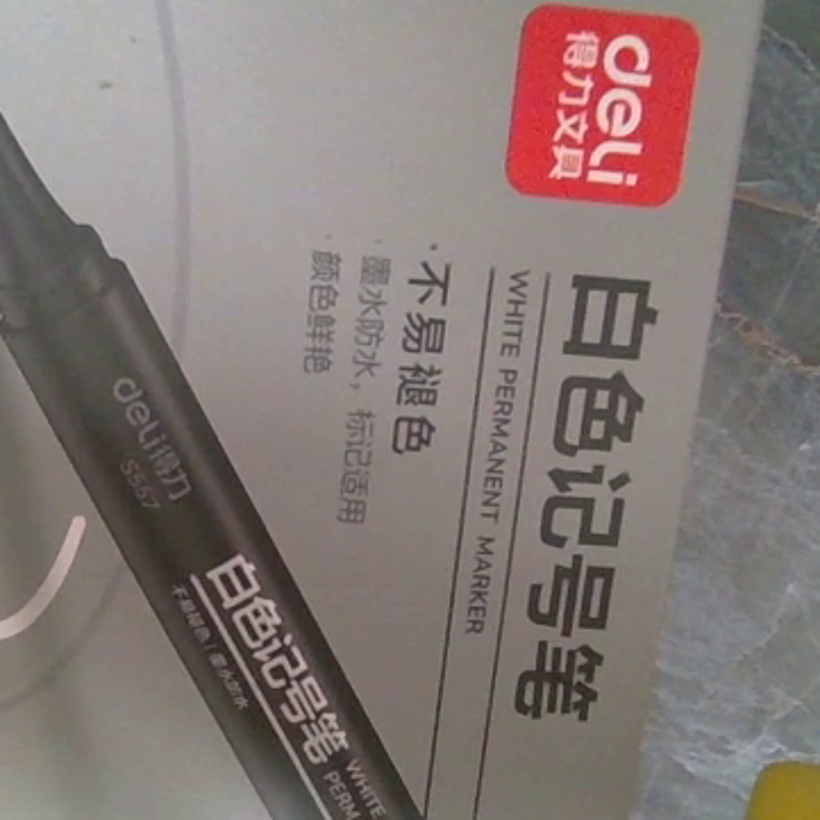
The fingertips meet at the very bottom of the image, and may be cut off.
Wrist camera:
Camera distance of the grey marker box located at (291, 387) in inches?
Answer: 3.6
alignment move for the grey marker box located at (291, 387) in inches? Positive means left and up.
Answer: (0.0, 1.6)
